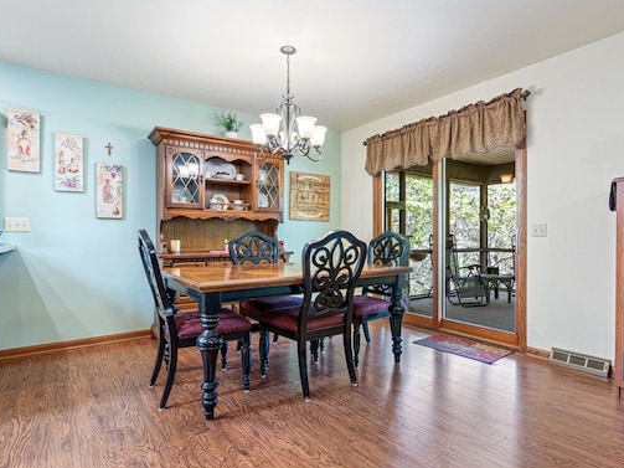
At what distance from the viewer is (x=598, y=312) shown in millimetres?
2783

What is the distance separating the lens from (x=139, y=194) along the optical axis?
3.90 metres

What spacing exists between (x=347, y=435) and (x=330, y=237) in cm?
107

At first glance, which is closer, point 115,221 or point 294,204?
point 115,221

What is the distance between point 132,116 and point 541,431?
13.6 feet

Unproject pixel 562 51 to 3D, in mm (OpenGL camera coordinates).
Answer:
(1968, 1431, -2928)

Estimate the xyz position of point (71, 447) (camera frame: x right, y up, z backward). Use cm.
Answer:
(-115, -102, -189)

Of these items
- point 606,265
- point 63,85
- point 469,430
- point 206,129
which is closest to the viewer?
point 469,430

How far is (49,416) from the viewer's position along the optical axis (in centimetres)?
221

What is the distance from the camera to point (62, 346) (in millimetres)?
3525

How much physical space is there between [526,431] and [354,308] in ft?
4.19

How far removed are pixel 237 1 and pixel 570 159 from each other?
2685 millimetres

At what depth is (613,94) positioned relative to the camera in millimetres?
2700

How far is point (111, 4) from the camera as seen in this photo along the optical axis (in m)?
2.43

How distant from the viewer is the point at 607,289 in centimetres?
274

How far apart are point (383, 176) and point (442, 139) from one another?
1.05 m

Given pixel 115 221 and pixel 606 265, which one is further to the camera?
pixel 115 221

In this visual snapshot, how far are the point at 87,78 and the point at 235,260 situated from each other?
2159mm

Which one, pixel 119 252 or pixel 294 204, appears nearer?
pixel 119 252

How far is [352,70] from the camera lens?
10.8 feet

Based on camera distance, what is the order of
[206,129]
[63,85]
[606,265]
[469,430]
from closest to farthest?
1. [469,430]
2. [606,265]
3. [63,85]
4. [206,129]

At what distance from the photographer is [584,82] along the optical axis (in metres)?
2.86

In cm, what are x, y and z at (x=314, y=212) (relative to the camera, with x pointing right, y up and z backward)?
(4, 28, -505)
